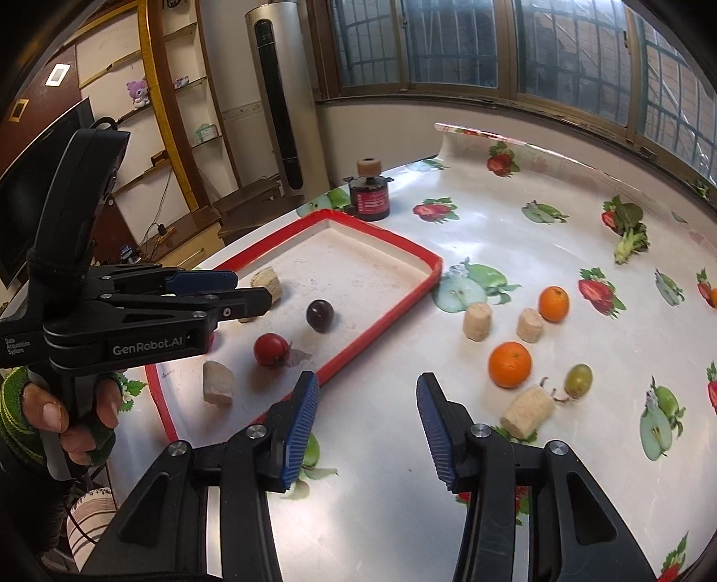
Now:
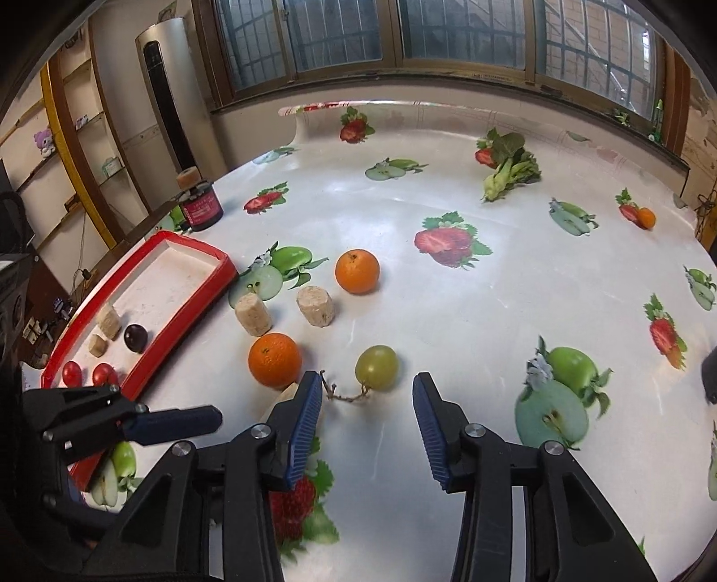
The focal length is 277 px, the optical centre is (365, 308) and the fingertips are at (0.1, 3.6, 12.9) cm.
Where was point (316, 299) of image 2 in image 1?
[538, 321]
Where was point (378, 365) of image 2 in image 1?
[583, 378]
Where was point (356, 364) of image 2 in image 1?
[566, 376]
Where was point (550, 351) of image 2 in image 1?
[657, 388]
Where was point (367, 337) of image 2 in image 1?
[562, 357]
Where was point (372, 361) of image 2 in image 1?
[579, 375]
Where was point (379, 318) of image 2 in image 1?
[568, 345]
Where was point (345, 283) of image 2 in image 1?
[546, 312]
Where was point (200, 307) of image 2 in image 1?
[412, 302]
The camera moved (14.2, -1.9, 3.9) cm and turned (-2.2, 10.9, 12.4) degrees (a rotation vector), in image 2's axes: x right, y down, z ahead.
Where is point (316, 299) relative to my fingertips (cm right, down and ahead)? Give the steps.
Same point in image 1: (538, 321)
Lens distortion: too large to triangulate
Depth by eye ≈ 19.5 cm
Right of the camera = (x - centre x) × depth / focal length = (316 - 365) × 19.5 / 277 = -3.4 cm
Down from the camera = (y - centre y) × depth / focal length = (299 - 308) × 19.5 / 277 = -0.6 cm
Offset = (right, down, depth) - fingertips = (-3.4, -0.6, 19.5) - (0.1, 3.6, 12.9) = (-3.5, -4.2, 6.6) cm
Between the fingers? no
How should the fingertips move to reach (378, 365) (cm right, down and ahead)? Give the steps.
Same point in image 1: (583, 378)
Lens distortion: too large to triangulate
Depth by eye ≈ 15.7 cm
Right of the camera = (x - centre x) × depth / focal length = (378 - 365) × 15.7 / 277 = 0.7 cm
Down from the camera = (y - centre y) × depth / focal length = (365 - 308) × 15.7 / 277 = 3.2 cm
Offset = (right, down, depth) - fingertips = (0.7, 3.2, 15.7) - (0.1, 3.6, 12.9) = (0.6, -0.4, 2.8) cm
Between the fingers? no
